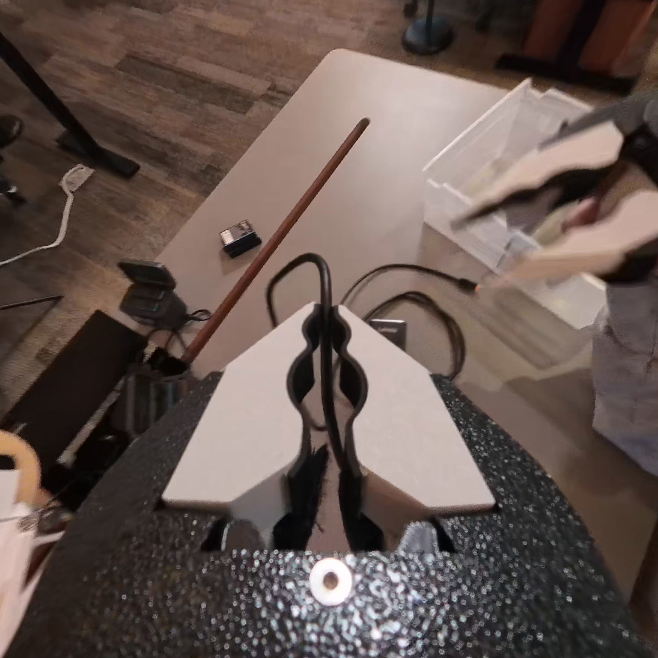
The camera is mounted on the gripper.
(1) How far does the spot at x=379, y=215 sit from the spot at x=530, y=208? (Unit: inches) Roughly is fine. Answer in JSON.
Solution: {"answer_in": 14}
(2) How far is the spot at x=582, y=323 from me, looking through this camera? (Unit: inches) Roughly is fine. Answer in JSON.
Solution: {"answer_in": 17}
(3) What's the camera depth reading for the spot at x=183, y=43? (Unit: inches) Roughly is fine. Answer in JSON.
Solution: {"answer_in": 81}
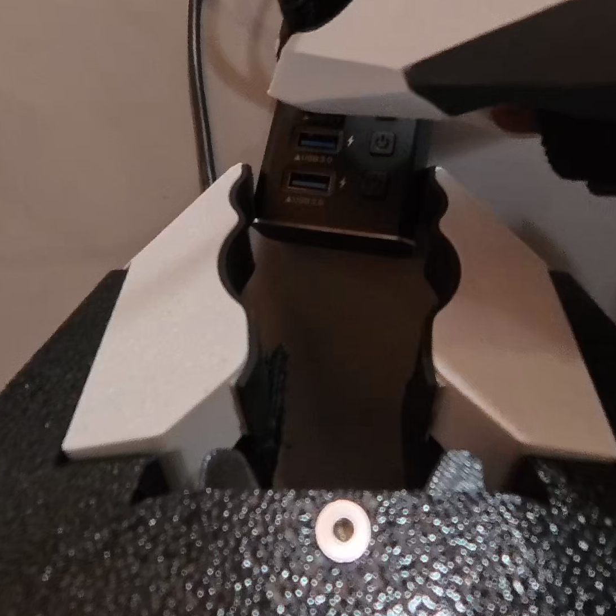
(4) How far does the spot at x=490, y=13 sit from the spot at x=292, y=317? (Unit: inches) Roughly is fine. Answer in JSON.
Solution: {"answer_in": 4}
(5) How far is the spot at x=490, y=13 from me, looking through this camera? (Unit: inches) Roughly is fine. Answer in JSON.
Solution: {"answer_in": 2}
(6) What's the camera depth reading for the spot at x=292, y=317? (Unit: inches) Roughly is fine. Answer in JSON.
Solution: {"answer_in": 6}
